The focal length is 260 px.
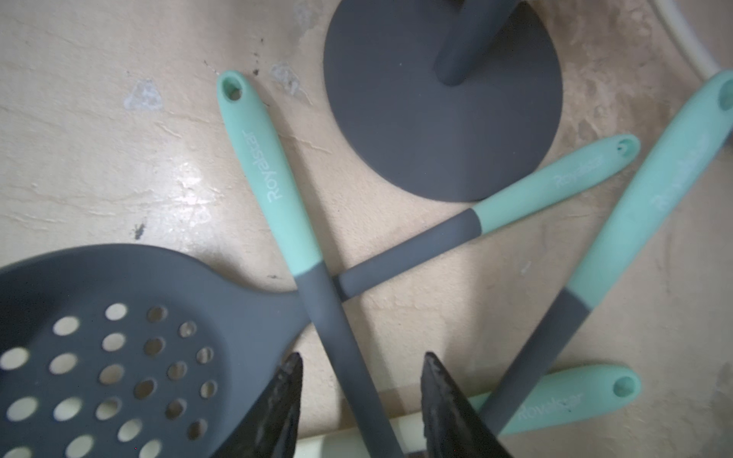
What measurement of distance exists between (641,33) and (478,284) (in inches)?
7.65

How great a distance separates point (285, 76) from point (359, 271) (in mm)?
106

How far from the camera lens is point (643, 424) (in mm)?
139

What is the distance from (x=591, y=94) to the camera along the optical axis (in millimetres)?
160

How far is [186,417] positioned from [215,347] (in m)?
0.023

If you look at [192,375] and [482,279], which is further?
[482,279]

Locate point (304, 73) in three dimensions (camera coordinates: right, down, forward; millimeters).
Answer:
(-32, -79, 141)

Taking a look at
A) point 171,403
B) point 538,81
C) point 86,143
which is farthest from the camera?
point 538,81

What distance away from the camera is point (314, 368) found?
12.4cm

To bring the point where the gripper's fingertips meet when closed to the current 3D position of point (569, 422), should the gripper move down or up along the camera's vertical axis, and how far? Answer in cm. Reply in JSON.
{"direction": "down", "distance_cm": 3.8}

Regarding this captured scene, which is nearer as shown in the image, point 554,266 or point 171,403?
point 171,403

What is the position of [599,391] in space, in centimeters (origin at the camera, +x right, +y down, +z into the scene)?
(11.7, 7.6, 12.7)

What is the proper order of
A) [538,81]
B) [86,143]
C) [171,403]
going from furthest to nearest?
[538,81]
[86,143]
[171,403]

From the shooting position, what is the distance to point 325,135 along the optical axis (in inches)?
5.45

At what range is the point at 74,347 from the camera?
0.084m

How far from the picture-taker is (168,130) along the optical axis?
5.12 inches

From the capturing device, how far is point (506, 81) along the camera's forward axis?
149 millimetres

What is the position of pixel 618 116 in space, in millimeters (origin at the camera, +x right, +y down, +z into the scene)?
(160, -64, 160)

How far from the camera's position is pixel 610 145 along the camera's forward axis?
14.3 cm

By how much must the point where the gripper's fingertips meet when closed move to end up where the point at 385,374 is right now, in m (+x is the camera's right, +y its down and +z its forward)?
(0.011, 0.018, 0.033)

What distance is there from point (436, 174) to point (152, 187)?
0.144m

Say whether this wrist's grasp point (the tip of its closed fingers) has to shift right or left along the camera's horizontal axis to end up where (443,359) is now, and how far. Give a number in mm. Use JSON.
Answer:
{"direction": "right", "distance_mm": 41}

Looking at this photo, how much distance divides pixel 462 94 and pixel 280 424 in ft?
0.529

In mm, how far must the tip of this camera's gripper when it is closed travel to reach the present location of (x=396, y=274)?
46

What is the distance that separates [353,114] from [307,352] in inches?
4.57

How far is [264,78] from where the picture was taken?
0.455 ft

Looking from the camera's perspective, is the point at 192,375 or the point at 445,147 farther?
the point at 445,147
